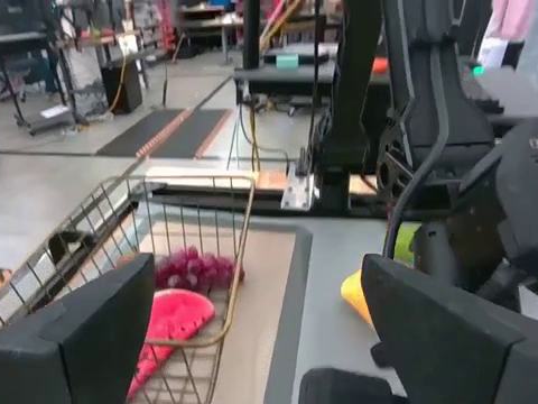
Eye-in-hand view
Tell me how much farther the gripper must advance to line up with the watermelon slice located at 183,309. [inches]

Roughly 10.3 in ahead of the tips.

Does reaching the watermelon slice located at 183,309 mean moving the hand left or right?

It's left for the watermelon slice located at 183,309.

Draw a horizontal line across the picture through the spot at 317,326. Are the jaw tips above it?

Yes.

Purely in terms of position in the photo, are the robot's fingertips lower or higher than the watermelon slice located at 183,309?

The robot's fingertips are higher in the photo.

